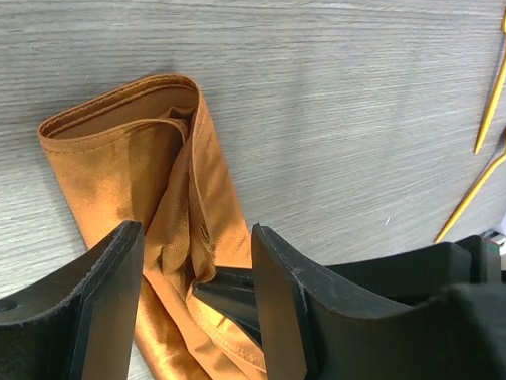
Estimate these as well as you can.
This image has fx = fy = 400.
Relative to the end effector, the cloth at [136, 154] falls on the left.
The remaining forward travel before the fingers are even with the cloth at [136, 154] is 38 mm.
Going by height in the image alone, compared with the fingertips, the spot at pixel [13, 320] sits lower.
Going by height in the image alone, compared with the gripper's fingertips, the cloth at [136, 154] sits higher.
